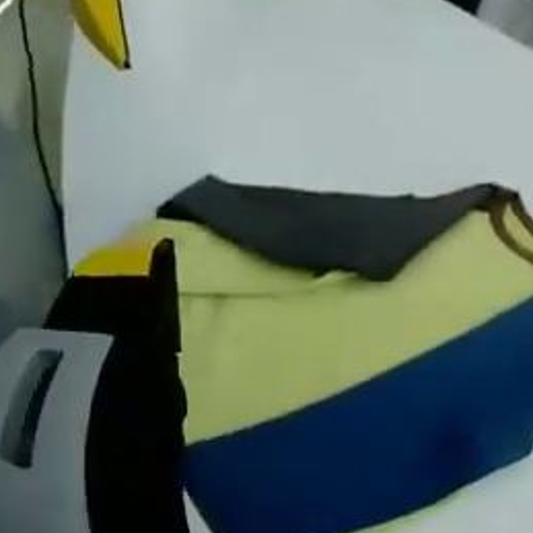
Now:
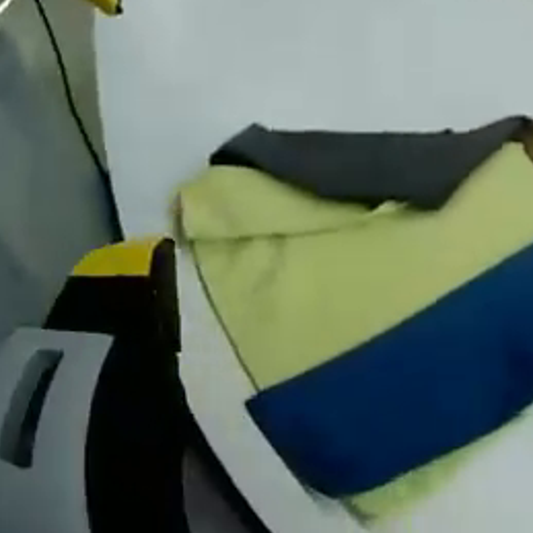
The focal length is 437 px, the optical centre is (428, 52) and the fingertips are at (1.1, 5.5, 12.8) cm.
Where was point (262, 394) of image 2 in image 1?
[188, 448]
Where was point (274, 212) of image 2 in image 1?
[216, 272]
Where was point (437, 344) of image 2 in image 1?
[370, 421]
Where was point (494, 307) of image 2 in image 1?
[439, 386]
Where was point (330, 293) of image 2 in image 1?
[266, 359]
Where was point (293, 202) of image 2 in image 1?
[236, 263]
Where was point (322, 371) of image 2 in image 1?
[251, 434]
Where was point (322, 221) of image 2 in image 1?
[265, 285]
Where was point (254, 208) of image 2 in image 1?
[196, 266]
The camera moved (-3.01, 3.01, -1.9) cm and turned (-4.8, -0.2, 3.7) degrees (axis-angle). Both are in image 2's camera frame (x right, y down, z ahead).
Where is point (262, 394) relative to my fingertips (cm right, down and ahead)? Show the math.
In image 1: (188, 448)
Lens distortion: too large to triangulate
Depth ≈ 18.9 cm
Right of the camera ≈ -10.0 cm
Down from the camera ≈ 20.7 cm
From the fingertips = (right, down, depth) - fingertips = (-10.0, 20.7, 18.9) - (1.1, 5.5, 12.8) = (-11.1, 15.2, 6.1) cm
If I closed now, would that point be between the fingertips? no
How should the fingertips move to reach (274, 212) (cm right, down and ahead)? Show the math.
In image 1: (216, 272)
Lens distortion: too large to triangulate
Depth ≈ 32.1 cm
Right of the camera ≈ -12.4 cm
Down from the camera ≈ 13.0 cm
From the fingertips = (right, down, depth) - fingertips = (-12.4, 13.0, 32.1) - (1.1, 5.5, 12.8) = (-13.5, 7.5, 19.3) cm
If I closed now, would that point be between the fingertips? no
